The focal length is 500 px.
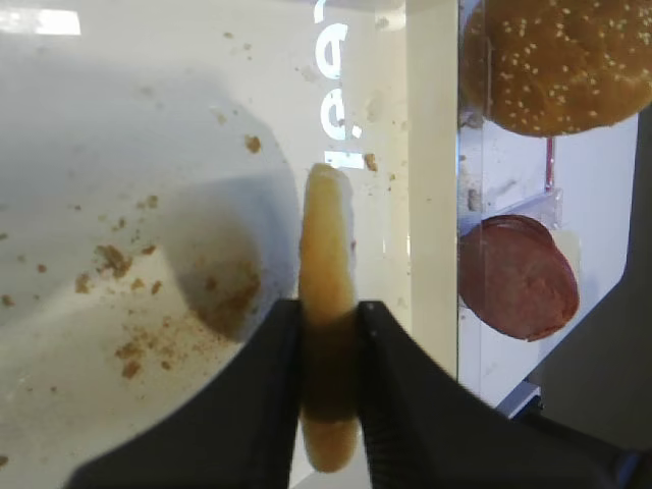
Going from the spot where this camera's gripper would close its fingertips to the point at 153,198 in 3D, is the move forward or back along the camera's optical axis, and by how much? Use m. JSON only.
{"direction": "forward", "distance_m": 0.042}

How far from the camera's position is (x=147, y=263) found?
0.164m

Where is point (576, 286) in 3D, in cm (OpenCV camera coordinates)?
(12.6, 3.3, 25.4)

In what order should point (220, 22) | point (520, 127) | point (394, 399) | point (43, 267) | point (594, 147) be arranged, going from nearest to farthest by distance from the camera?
point (394, 399) → point (43, 267) → point (220, 22) → point (520, 127) → point (594, 147)

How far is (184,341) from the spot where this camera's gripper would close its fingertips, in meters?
0.079

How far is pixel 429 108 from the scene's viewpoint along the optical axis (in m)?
0.252

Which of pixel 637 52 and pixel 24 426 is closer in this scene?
pixel 24 426

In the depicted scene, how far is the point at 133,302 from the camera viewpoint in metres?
0.163

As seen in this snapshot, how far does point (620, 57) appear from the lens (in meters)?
0.226

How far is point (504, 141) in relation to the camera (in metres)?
0.349

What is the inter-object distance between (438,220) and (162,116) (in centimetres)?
15.5

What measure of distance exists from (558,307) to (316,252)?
193 millimetres

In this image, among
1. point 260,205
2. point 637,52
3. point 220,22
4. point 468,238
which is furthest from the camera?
point 468,238

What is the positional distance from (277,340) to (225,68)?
0.376ft

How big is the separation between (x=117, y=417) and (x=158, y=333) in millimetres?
29

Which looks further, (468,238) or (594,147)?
(594,147)

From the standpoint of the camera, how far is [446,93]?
247mm

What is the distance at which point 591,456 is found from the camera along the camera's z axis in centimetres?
43.6

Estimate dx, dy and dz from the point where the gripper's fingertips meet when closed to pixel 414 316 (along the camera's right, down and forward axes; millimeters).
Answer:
(48, 26, 163)

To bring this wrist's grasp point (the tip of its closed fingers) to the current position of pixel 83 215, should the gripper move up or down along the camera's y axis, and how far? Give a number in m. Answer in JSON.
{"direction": "up", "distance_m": 0.030}

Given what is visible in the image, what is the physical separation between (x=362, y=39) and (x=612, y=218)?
1.522ft

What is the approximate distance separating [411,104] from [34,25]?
0.562ft

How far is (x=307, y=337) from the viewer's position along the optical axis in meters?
0.108

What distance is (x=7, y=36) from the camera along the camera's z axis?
0.426 ft

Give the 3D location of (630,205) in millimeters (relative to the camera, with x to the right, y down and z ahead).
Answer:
(370, -19, 615)

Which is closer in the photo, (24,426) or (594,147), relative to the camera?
(24,426)

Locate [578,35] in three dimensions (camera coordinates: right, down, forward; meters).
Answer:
(0.113, -0.084, 0.227)
